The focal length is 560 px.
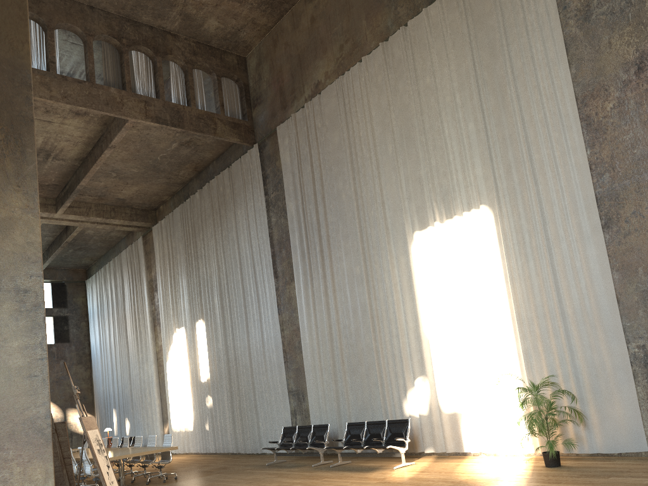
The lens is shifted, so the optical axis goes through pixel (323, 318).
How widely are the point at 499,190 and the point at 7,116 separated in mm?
7508

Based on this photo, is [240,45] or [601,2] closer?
[601,2]

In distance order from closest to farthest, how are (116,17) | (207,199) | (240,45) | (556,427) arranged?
(556,427) < (116,17) < (240,45) < (207,199)

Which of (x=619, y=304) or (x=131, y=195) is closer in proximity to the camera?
(x=619, y=304)

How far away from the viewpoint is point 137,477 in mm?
14105

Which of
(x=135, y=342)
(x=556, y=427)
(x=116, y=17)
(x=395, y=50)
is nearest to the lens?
(x=556, y=427)

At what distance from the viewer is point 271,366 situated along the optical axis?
50.0ft

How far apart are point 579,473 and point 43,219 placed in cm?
1899

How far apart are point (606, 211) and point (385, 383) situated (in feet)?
17.8

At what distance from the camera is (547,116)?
9.01m

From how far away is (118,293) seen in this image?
24.5 metres

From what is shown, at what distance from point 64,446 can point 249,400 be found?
917 cm

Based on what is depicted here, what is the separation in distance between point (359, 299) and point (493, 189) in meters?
3.89

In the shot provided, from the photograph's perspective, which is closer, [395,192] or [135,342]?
[395,192]

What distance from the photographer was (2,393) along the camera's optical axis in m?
4.94

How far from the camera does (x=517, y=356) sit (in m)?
9.48

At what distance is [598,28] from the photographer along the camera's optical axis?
8505 millimetres

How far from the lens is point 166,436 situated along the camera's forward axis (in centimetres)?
1285

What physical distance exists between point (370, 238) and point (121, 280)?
610 inches

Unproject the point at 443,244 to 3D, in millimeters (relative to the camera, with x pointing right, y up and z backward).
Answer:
(2281, 1408, -10636)

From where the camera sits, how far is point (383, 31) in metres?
12.0

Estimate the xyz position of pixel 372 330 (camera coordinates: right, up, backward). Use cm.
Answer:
(105, -27, -1209)

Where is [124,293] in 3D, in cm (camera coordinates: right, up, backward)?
(-859, 104, -2394)
